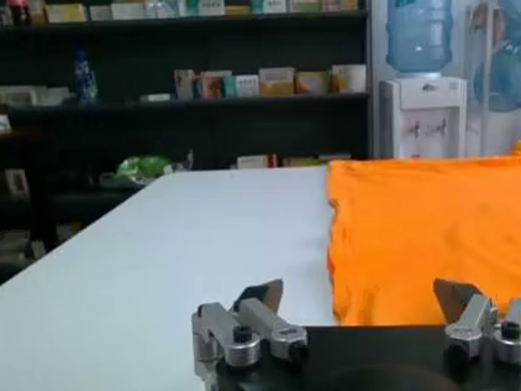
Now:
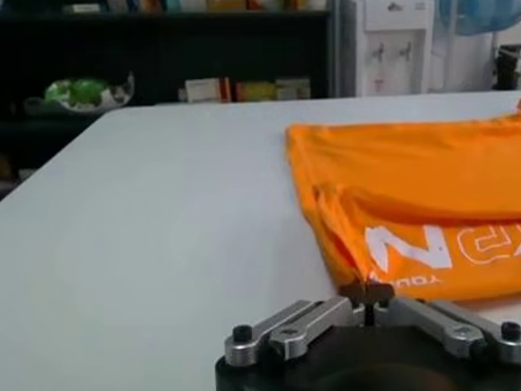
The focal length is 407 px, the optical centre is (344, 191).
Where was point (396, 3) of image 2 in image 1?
[431, 83]
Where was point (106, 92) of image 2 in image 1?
[168, 167]
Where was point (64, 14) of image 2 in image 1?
[141, 102]
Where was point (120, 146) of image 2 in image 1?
[168, 201]
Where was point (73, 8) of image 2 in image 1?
[148, 97]
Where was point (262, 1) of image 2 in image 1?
[308, 87]
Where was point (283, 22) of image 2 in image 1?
[327, 104]
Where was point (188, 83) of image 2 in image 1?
[240, 159]
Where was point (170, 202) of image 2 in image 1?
[202, 243]
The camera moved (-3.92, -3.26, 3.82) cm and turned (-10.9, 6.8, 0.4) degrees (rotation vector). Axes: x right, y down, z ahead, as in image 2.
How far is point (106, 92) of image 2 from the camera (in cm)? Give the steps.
In image 1: (168, 167)
Lens distortion: small
Corrected for the turn = (168, 167) rotated by (10.9, -6.8, -0.4) degrees = (100, 85)
Shift in y = 85 - 92 = -7 px, too small to triangulate
Depth by eye ~ 151.2 cm
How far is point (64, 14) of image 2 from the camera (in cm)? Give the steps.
In image 1: (141, 102)
Lens distortion: small
Corrected for the turn = (141, 102) rotated by (10.9, -6.8, -0.4) degrees = (59, 8)
Shift in y = 8 - 14 = -6 px, too small to triangulate
Depth by eye ~ 141.9 cm
